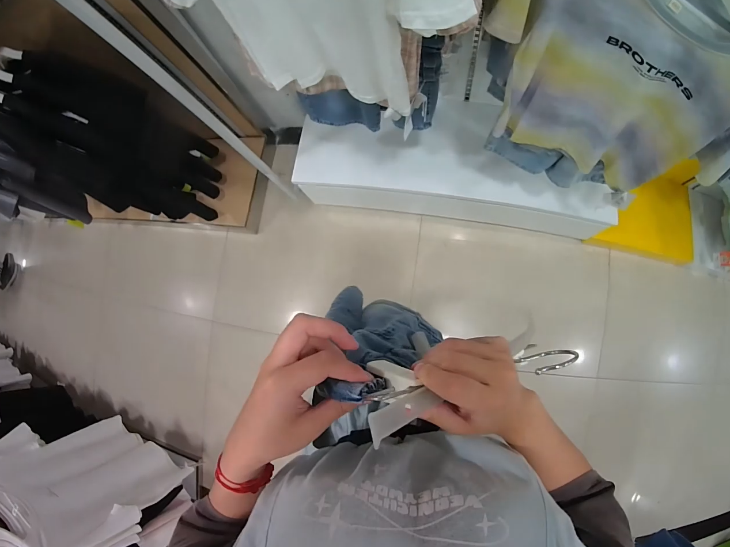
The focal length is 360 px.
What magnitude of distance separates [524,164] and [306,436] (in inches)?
28.29

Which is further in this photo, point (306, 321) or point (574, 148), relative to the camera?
point (574, 148)

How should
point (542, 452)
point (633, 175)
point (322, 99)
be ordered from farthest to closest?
1. point (322, 99)
2. point (633, 175)
3. point (542, 452)

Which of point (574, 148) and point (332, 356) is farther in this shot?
point (574, 148)

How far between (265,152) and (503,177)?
3.073ft

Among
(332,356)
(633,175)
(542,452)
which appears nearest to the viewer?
(332,356)

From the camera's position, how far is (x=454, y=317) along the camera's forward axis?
1293 mm

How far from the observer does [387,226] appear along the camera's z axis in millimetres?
1274

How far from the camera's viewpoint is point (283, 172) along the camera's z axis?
145.8 centimetres

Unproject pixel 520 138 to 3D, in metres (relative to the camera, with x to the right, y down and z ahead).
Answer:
(0.292, -0.254, 0.586)

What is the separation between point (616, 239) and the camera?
47.19 inches

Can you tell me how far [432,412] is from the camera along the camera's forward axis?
0.785 feet

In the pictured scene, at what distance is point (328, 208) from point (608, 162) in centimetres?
96.7

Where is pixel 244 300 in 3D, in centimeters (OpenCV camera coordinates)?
(-48.5, 10.5, 137.3)

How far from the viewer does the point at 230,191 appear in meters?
1.328

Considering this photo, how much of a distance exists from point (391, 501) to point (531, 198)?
3.225 feet

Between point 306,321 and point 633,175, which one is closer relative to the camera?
point 306,321

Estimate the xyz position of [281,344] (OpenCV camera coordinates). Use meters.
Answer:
(-0.058, 0.049, 0.240)

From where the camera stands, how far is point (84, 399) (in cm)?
145.0

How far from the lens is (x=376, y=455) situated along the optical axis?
0.263 metres

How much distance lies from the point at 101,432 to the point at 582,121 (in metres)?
1.517

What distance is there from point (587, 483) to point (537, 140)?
572mm

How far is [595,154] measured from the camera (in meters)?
0.517
